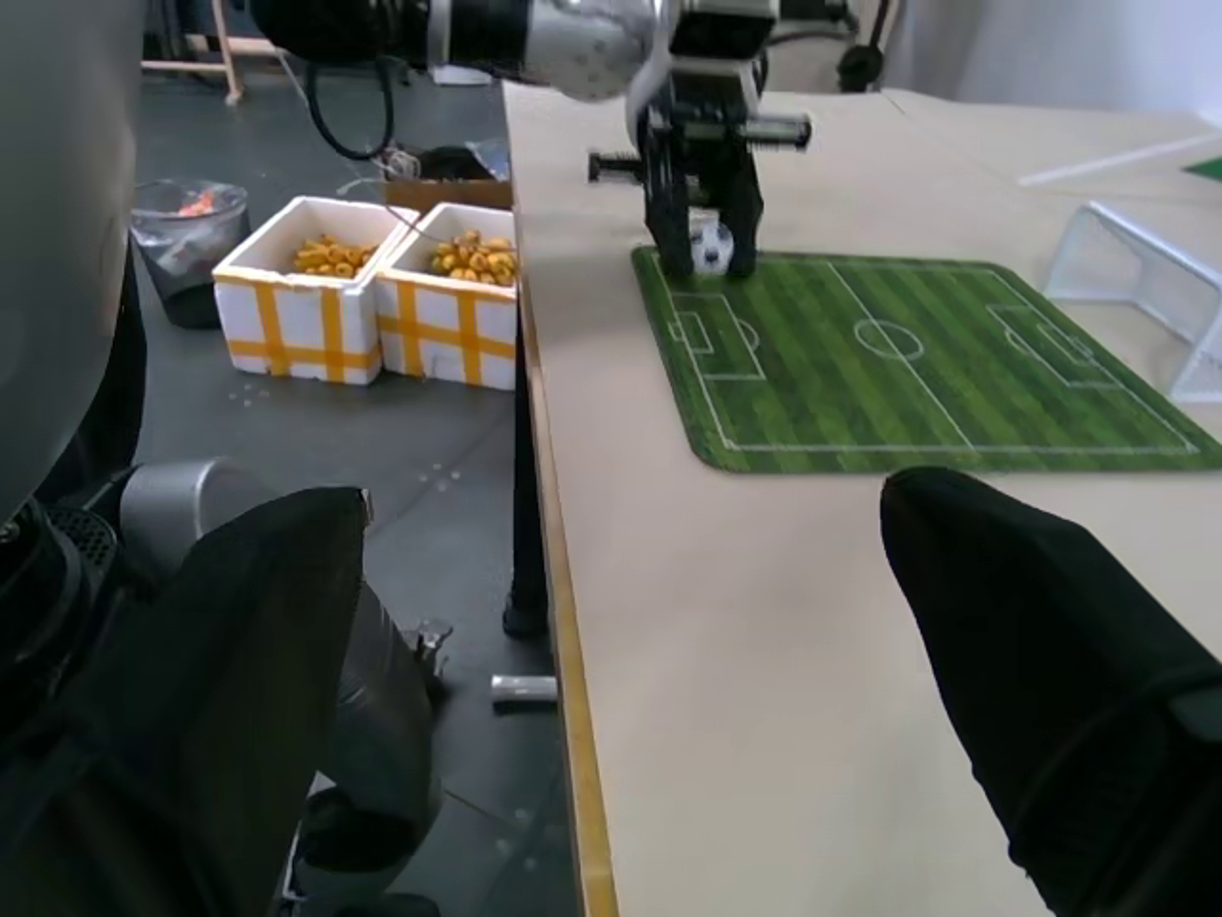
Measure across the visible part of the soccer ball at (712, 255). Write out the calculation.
Actual size ≈ 2.7 cm
Endpoints: (712, 222), (712, 274)
Size in pixels = 274 − 222 = 52 px
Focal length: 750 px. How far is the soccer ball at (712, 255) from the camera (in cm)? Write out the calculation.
Depth = focal length × actual size ÷ size in pixels = 750 × 2.7 ÷ 52 = 38.9 cm
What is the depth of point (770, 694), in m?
0.200
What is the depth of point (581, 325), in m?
0.350
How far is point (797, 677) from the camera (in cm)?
20.5
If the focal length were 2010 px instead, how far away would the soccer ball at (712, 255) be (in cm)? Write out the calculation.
Depth = focal length × actual size ÷ size in pixels = 2010 × 2.7 ÷ 52 = 104.4 cm
